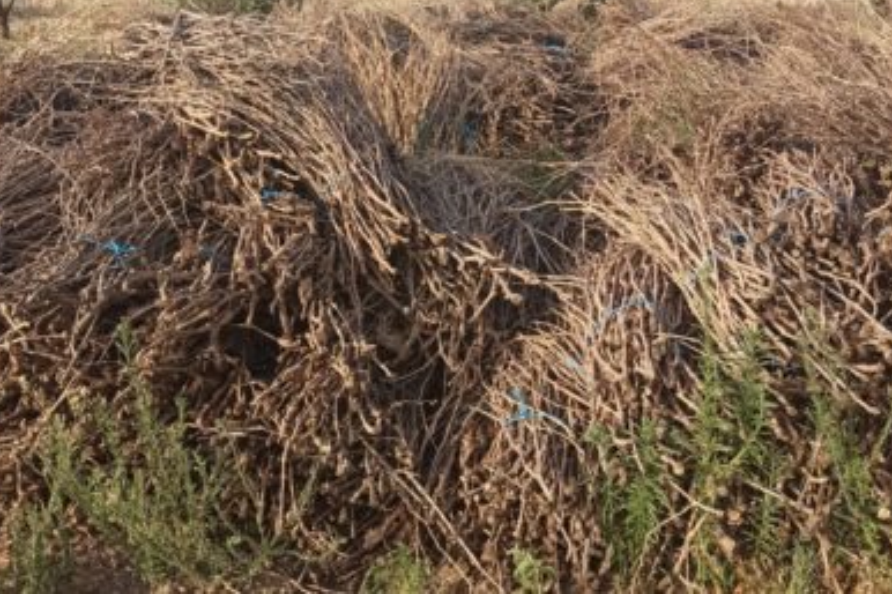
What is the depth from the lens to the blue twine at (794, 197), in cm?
399.2
